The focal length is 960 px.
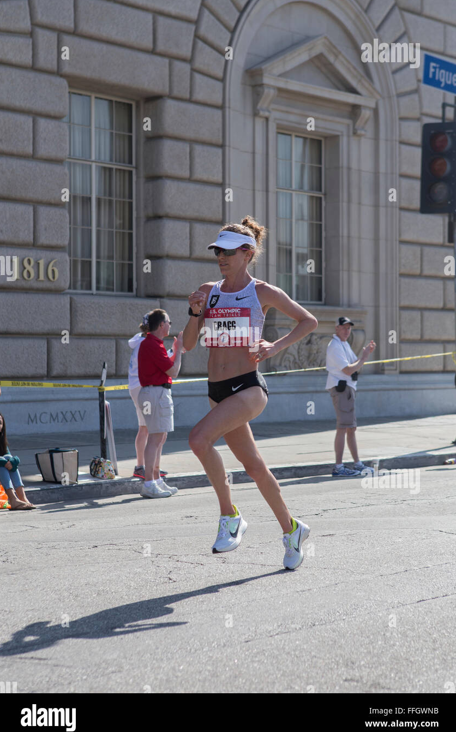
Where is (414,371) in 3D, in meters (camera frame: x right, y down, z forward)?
(3.85, 0.11, 19.85)

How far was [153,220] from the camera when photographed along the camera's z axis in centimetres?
1618

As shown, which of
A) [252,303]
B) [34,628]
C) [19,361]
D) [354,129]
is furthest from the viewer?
[354,129]

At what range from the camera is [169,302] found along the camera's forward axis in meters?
16.1

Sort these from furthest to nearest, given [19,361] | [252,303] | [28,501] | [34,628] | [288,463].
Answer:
[19,361]
[288,463]
[28,501]
[252,303]
[34,628]

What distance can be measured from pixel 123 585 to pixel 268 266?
508 inches

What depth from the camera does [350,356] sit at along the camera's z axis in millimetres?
11271

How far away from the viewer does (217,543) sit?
229 inches

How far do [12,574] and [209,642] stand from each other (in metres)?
1.89

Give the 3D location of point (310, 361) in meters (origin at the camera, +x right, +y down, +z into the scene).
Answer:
(1.56, -0.08, 18.15)

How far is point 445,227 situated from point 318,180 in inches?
124

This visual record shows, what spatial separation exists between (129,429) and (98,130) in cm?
500

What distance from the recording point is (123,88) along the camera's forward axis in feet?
51.3

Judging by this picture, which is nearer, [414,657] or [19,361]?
[414,657]

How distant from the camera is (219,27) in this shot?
16.7 m

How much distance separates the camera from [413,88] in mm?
19882

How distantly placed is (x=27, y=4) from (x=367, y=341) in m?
9.02

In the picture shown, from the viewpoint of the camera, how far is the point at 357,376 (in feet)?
36.6

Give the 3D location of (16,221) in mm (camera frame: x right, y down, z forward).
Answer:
(-3103, -2108, 14085)

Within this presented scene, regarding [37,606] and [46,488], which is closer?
[37,606]

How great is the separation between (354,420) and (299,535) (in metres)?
5.42

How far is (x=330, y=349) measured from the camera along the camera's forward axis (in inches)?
440
